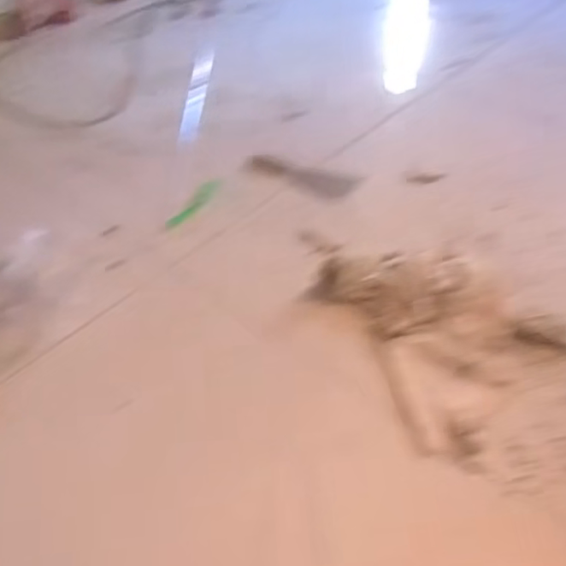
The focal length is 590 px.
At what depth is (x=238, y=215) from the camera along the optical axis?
38.90 inches

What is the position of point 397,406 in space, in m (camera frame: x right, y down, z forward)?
(0.141, 0.153, 0.719)

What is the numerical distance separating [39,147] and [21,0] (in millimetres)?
697

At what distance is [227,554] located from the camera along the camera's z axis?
0.631 meters

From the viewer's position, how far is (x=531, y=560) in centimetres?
58.7

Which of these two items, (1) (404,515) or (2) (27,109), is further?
(2) (27,109)

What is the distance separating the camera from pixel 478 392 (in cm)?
72.3

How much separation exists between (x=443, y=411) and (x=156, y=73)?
1.077 m

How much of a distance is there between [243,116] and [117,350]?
600mm

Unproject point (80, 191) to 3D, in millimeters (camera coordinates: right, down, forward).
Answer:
(-341, -154, 996)

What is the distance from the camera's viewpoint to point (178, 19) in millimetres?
1584

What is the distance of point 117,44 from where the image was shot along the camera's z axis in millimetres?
1510

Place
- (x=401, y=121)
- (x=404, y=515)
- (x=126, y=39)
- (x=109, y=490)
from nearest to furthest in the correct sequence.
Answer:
1. (x=404, y=515)
2. (x=109, y=490)
3. (x=401, y=121)
4. (x=126, y=39)

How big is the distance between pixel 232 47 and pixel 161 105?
27.1cm

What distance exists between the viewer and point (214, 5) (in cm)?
162.0

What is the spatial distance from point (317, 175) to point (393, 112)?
0.817ft

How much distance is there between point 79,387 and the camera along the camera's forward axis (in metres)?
0.779

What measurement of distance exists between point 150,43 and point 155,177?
0.638 m

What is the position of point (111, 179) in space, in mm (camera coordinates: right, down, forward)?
(-300, -180, 1035)

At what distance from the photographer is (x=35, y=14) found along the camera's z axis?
159.3 cm

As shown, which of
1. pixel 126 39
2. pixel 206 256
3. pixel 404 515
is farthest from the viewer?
pixel 126 39

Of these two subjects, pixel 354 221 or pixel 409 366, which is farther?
pixel 354 221

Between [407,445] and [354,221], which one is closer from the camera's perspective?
[407,445]
